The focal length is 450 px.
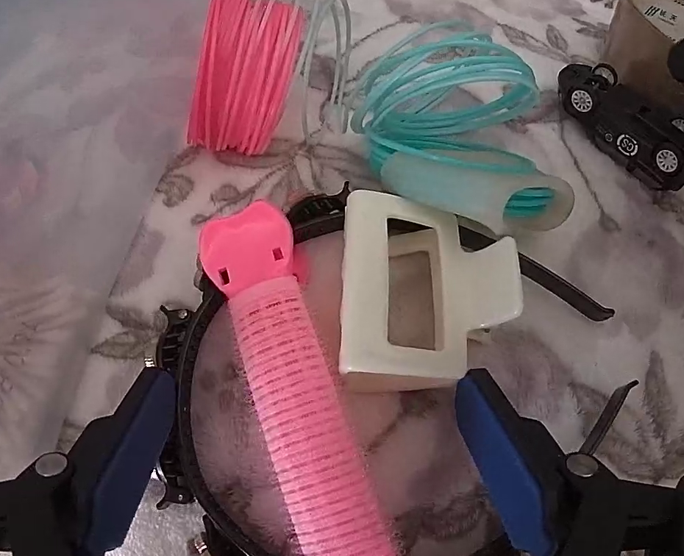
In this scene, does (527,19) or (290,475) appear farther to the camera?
(527,19)

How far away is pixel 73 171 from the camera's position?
109 mm

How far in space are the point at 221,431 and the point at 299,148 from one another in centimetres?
10.8

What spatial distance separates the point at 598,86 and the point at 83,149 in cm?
20.2

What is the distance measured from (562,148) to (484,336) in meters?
0.094

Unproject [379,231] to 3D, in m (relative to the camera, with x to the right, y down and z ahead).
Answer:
(0.010, -0.013, 0.122)

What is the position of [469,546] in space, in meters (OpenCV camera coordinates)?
(0.037, 0.076, 0.107)

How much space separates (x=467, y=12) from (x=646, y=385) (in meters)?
0.208

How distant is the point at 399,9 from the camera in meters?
0.215

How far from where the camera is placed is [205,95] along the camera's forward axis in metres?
0.129

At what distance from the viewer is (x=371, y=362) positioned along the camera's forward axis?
0.106m

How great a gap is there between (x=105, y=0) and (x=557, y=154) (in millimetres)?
174

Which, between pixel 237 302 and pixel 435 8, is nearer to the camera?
pixel 237 302

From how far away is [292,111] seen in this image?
0.180m

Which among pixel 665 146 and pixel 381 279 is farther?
pixel 665 146

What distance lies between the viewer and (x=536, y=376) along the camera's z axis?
0.424 feet

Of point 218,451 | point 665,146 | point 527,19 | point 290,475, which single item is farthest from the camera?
point 527,19

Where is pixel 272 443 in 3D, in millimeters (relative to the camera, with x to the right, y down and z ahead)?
(-16, 41, 104)

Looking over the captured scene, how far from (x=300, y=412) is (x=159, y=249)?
0.274 feet

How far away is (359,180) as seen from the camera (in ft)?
0.533

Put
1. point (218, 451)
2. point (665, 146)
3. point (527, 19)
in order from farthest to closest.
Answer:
point (527, 19)
point (665, 146)
point (218, 451)

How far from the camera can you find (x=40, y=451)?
0.362 ft

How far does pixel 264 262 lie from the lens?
0.398 feet
